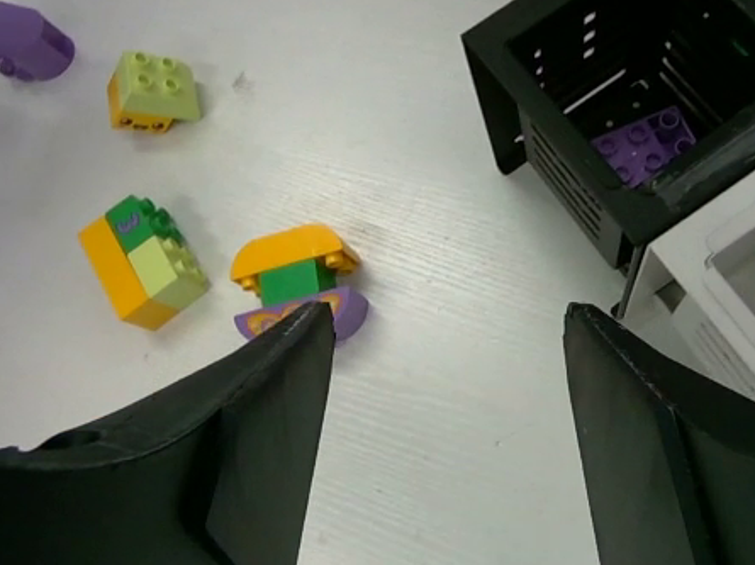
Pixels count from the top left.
Operator: Check whether the width of the lime-green brick seen at (155, 85) is under 3 inches. Yes or no?
Robot: Yes.
Operator: Which has the lower depth value, the lime green brick seen at (173, 280) or the purple lego seen at (16, 39)?
Robot: The lime green brick.
